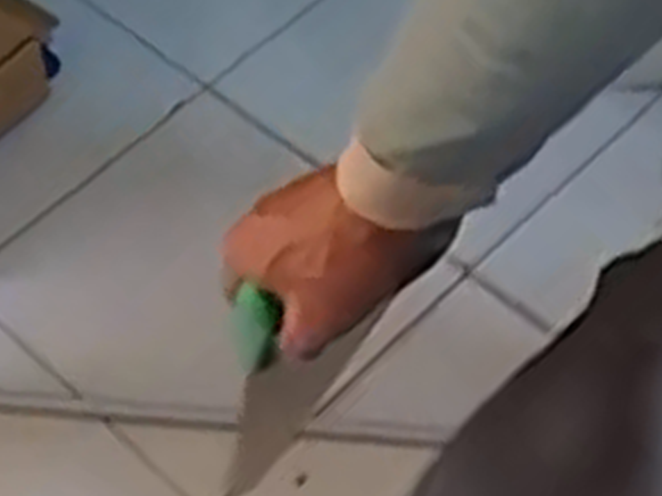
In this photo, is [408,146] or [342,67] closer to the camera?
[408,146]

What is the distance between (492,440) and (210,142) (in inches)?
38.70

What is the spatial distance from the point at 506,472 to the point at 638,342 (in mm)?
93

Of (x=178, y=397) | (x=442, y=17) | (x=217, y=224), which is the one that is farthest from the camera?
(x=217, y=224)

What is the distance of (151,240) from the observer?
1578 millimetres

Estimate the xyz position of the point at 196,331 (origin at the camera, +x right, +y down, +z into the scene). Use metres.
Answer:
(-0.140, 0.087, 1.506)

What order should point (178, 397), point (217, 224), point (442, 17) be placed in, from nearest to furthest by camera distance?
point (442, 17) → point (178, 397) → point (217, 224)

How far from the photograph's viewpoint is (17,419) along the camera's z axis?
143.5 centimetres

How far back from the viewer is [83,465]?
1.415 m

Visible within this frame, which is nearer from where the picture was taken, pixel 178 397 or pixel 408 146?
pixel 408 146

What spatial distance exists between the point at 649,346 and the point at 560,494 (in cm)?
8.1

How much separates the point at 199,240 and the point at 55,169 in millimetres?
185

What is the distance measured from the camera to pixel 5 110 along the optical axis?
158.5cm

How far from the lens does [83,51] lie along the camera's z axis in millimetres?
1668

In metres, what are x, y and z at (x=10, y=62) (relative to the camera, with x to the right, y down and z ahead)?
(-0.354, -0.206, 1.567)

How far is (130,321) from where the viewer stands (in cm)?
151.5

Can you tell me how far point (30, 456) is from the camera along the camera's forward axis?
4.647 feet

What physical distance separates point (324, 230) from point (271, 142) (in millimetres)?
1007

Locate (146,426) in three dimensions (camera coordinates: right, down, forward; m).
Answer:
(-0.184, 0.180, 1.444)

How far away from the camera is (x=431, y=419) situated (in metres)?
1.398

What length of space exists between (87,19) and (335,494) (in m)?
0.651

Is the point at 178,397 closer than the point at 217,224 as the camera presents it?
Yes

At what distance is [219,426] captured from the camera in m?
1.444
